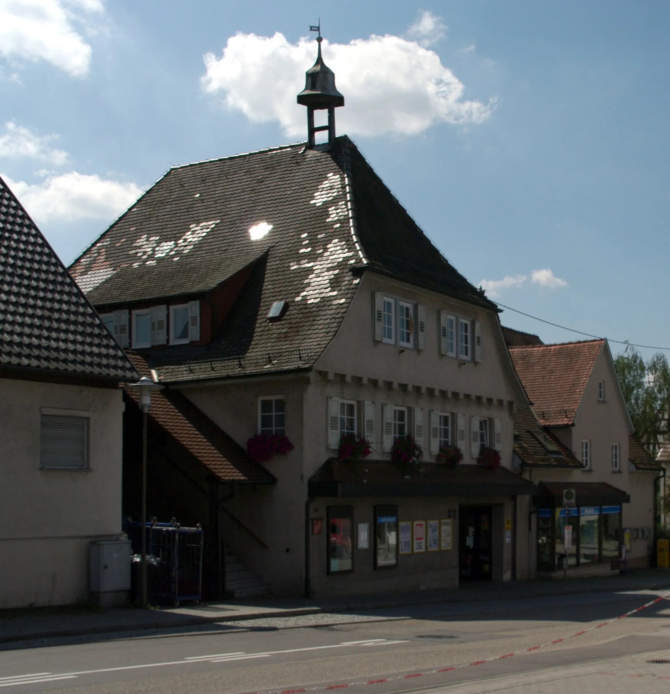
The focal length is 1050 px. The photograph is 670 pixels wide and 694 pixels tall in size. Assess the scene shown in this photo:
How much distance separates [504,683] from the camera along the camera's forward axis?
35.6 ft

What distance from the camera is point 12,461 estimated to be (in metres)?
18.7

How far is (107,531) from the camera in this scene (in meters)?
20.5

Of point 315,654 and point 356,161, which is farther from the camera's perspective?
point 356,161

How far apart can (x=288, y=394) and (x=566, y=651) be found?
37.0 feet

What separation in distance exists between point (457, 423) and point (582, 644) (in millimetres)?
14813

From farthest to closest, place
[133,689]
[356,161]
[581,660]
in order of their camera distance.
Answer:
1. [356,161]
2. [581,660]
3. [133,689]

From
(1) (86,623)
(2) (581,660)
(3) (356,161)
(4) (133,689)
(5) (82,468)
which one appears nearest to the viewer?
(4) (133,689)

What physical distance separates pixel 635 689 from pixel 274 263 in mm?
19164

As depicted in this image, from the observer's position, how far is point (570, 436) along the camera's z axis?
3906cm

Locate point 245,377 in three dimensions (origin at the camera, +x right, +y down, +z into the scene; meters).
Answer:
(-2.12, 0.72, 24.97)

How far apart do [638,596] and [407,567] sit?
637 centimetres

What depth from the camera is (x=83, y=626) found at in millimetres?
16453

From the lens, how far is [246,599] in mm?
22938

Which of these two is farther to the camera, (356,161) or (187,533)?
(356,161)

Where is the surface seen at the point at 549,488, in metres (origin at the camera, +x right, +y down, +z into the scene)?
(7.32, 4.83, 35.81)

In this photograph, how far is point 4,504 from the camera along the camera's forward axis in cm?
1841

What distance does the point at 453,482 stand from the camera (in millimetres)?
28625

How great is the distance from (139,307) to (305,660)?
1677cm

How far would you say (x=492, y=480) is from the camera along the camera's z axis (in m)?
30.9

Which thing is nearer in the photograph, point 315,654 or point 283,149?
point 315,654

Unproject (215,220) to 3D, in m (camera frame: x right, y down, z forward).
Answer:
(-3.57, -3.78, 31.25)

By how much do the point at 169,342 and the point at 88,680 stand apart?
684 inches
